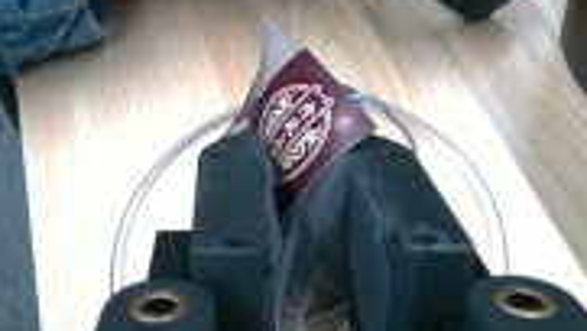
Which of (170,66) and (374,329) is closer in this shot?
(374,329)

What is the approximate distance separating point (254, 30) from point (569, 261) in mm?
145

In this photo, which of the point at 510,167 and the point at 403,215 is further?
the point at 510,167

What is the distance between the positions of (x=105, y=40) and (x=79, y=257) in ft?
0.33

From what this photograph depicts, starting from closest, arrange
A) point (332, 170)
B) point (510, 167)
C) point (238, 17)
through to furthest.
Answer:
point (332, 170), point (510, 167), point (238, 17)

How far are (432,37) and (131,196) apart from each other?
0.13 meters

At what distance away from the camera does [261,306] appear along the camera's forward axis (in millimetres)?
77

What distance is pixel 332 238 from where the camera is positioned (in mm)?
96

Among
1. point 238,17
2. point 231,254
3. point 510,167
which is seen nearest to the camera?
point 231,254

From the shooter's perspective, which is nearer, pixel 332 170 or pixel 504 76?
pixel 332 170

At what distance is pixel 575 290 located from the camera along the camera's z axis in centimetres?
20.9

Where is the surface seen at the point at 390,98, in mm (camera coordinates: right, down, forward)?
(34, -24, 256)

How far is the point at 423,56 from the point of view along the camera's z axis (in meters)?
0.26

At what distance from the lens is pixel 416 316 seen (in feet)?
0.26

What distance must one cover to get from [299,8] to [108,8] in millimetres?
82

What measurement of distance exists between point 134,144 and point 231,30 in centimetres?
6.3

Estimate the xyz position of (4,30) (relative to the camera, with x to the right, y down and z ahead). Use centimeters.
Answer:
(-11.0, -5.1, 25.8)

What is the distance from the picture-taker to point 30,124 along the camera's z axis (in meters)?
0.28

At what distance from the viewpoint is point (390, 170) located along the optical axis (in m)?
0.09

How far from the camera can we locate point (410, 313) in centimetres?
7.9

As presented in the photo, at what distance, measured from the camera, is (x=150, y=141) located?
0.26 m

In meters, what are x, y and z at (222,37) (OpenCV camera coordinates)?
(-0.029, -0.052, 0.285)

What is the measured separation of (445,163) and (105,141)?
4.96 inches
